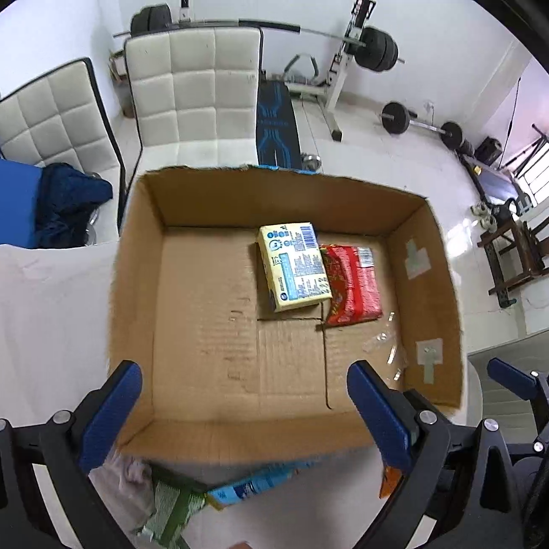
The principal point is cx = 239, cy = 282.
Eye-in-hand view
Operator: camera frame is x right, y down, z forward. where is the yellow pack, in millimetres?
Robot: (55, -20, 281)
